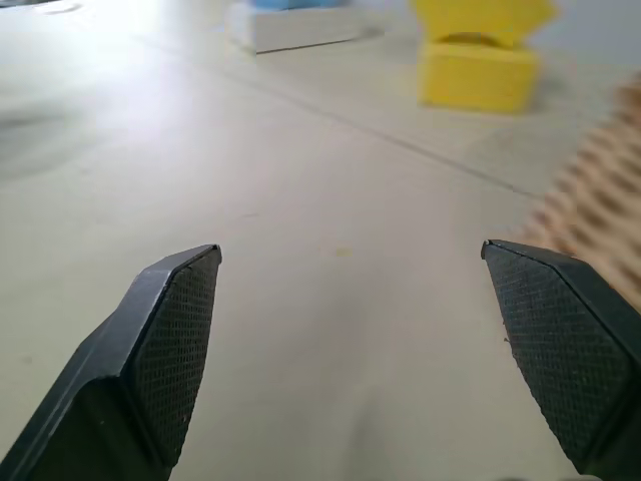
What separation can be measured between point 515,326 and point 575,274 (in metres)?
0.021

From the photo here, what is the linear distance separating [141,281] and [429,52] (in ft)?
1.157

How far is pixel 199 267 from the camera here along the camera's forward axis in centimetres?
8.8

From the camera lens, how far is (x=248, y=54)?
47.9cm

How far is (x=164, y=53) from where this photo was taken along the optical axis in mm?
484

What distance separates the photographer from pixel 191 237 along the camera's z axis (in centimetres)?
22.2

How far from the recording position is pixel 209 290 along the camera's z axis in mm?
95

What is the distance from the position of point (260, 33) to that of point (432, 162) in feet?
0.945

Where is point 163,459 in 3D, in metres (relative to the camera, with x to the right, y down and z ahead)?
(-0.025, 0.037, 0.065)

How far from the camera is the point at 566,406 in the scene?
0.069 m

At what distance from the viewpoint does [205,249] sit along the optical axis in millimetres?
98

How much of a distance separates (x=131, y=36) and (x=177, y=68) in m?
0.157

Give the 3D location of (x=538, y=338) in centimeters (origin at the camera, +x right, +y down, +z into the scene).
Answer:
(4.4, 1.9, 7.8)

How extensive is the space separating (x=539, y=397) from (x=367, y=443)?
7.7 cm

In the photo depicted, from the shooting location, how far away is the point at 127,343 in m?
0.060

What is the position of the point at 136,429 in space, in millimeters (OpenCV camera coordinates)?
(-28, 29, 61)

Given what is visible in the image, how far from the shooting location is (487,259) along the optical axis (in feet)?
0.345
